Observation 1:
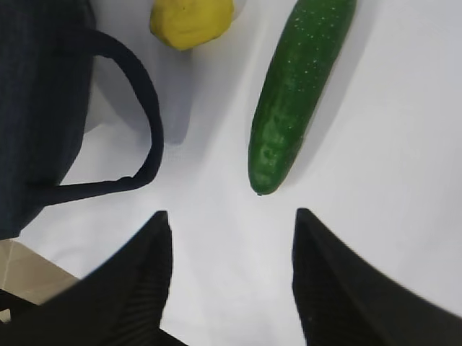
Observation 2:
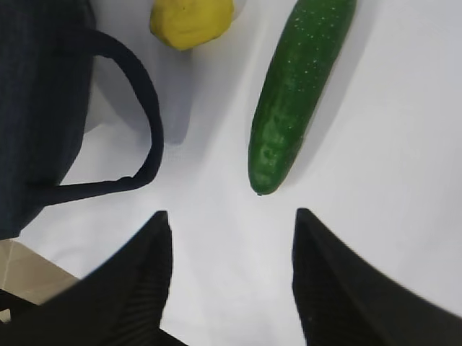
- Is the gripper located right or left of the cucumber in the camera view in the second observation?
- Left.
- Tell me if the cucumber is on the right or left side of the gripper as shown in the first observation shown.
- Right.
